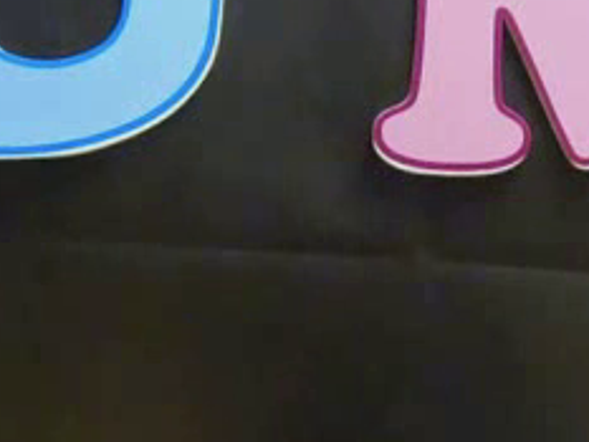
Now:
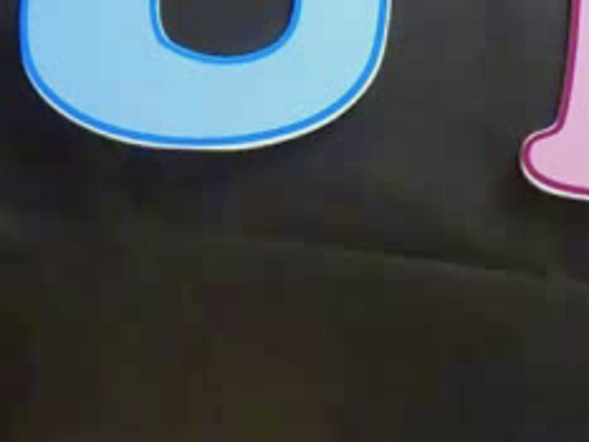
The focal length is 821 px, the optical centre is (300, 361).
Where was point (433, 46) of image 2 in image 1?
[274, 30]
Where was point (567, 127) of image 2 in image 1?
[421, 100]
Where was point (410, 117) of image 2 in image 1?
[255, 104]
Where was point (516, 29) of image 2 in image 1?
[362, 4]
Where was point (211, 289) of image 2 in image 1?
[66, 298]
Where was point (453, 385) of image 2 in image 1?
[326, 379]
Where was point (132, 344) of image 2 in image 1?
out of view
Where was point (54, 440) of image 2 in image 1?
out of view
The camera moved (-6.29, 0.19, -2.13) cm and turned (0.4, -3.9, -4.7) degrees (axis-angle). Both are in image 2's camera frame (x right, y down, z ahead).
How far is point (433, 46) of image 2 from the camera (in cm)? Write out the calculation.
Match in image 1: (274, 30)
Lens distortion: too large to triangulate
Depth by eye ≈ 59.8 cm
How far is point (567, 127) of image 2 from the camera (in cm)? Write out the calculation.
Match in image 1: (421, 100)
Lens distortion: too large to triangulate
Depth by eye ≈ 61.0 cm
